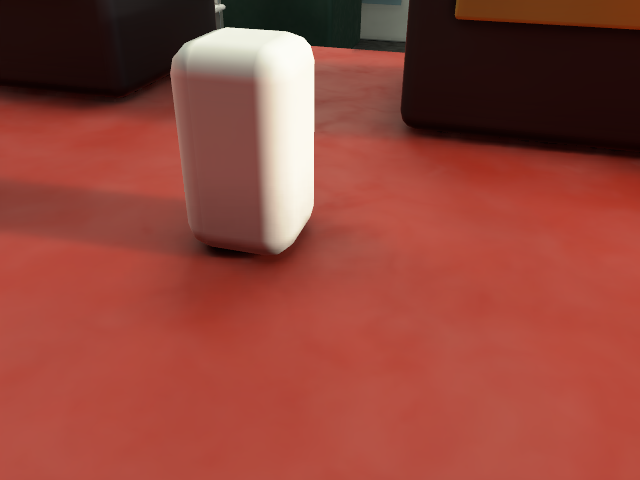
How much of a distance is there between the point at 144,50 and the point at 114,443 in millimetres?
369

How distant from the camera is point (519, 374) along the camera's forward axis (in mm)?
195

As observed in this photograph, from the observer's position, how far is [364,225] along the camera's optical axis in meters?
0.28

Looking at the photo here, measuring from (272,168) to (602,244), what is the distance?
158mm

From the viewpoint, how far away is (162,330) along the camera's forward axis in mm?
214

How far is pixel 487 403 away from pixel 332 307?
0.07 meters

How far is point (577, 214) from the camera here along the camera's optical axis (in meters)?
0.29

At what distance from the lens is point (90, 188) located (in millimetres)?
316

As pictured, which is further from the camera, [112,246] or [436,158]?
[436,158]

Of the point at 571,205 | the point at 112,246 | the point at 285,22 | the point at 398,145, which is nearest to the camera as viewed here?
the point at 112,246

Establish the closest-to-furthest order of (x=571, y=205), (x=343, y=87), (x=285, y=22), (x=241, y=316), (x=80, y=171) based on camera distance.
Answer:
(x=241, y=316)
(x=571, y=205)
(x=80, y=171)
(x=343, y=87)
(x=285, y=22)

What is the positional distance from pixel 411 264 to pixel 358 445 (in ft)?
0.33

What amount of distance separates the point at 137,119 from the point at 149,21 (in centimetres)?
10.0

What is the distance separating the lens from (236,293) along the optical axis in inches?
9.21

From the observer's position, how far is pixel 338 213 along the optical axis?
294mm

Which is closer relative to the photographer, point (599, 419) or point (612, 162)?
point (599, 419)

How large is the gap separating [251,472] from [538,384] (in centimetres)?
9.7

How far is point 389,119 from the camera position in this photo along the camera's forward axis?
1.375ft

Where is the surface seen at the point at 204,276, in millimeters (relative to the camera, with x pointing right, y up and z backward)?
(-48, -15, -244)

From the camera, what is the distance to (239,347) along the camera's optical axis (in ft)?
0.68

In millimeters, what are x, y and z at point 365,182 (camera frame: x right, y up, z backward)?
(25, 32, -326)

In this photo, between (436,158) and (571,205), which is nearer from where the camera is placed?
(571,205)

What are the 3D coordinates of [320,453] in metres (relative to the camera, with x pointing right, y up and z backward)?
(0.000, -0.061, -0.167)
